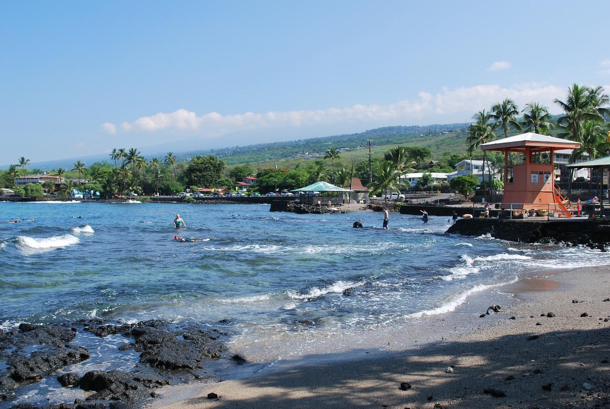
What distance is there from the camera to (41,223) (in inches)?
1914

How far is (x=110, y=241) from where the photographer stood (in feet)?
99.0

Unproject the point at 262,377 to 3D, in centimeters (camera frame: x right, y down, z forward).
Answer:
(-63, 256, 747)

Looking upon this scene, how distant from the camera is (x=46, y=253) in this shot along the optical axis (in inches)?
933

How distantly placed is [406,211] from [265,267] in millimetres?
43436

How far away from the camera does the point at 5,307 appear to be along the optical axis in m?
12.6

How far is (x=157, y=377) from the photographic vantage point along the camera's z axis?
7.65 m

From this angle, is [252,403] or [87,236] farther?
[87,236]

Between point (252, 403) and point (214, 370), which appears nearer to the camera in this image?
point (252, 403)

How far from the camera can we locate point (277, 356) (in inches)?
343

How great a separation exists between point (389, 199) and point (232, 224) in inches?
1515

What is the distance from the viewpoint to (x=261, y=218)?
5603cm

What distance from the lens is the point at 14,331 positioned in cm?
1024

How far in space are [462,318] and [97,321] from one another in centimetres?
793

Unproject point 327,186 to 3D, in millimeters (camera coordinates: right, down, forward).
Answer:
(3175, -2595, 72438)

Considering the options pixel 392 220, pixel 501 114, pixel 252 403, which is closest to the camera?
pixel 252 403

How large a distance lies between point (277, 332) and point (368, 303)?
340cm

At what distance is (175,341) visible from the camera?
370 inches

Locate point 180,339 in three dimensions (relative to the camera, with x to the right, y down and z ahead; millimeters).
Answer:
(-2382, 2587, 9664)

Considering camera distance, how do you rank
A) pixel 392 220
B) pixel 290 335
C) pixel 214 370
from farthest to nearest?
pixel 392 220 > pixel 290 335 > pixel 214 370

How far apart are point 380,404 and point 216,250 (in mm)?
19456

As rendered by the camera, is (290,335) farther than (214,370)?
Yes

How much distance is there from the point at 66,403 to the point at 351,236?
26185 mm
